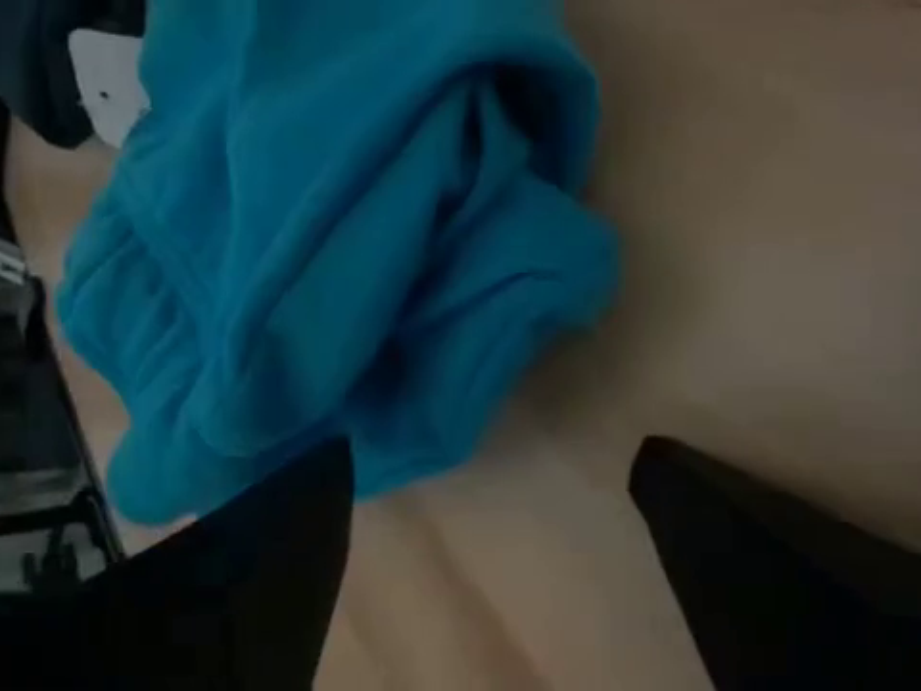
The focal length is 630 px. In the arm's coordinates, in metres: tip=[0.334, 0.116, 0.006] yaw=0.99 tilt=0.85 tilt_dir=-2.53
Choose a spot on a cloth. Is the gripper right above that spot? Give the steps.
Cloth: pixel (346, 250)
Where the gripper would land: (570, 439)
Offset right in the image ≈ -0.012 m
Offset up in the image ≈ 0.035 m
Image right, in the arm's axes = (cos(yaw), sin(yaw)) = (cos(0.99), sin(0.99)) = (0.549, 0.836)
Image up, in the arm's axes = (-sin(yaw), cos(yaw)) = (-0.836, 0.549)
Move = offset right * image right + offset up * image up = -0.012 * (0.549, 0.836) + 0.035 * (-0.836, 0.549) = (-0.036, 0.009) m
Target = tip + move = (0.334, 0.116) + (-0.036, 0.009) = (0.298, 0.125) m
Length of the move = sqrt((-0.036)^2 + 0.009^2) = 0.037 m
Lined up (within 0.02 m)? 0.037 >= 0.02, so no
